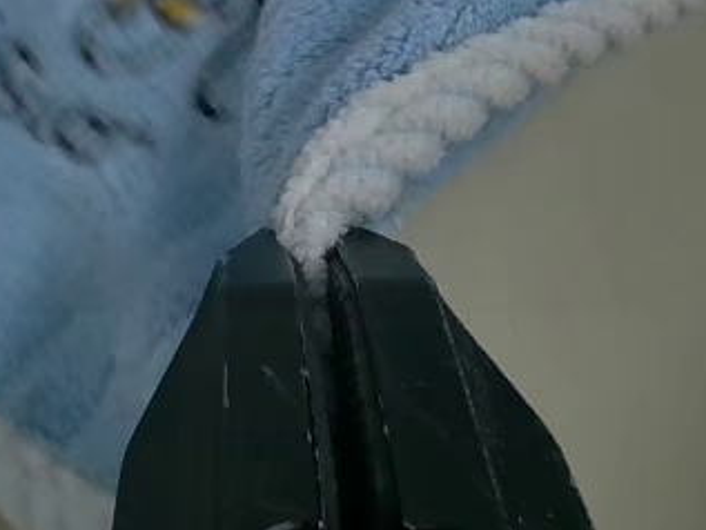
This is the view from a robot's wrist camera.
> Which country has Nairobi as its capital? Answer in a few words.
Kenya
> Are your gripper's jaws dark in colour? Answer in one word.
Yes
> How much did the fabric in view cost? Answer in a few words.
Can't tell from a photo.
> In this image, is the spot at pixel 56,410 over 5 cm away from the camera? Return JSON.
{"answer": true}
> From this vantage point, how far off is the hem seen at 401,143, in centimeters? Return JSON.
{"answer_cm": 9.6}
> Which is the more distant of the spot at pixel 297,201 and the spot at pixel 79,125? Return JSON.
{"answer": "spot at pixel 79,125"}
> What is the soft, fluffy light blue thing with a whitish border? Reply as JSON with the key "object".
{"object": "towel or blanket"}
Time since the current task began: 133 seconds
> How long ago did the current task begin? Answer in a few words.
133 seconds ago
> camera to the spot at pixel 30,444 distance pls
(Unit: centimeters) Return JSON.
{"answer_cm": 11.3}
